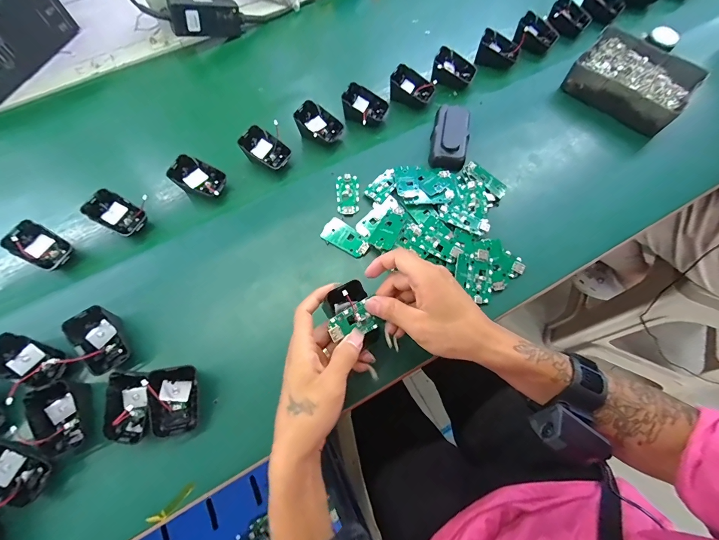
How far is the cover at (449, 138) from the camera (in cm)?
47.0
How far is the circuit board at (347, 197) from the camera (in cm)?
44.2
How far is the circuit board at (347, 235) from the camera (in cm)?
41.7
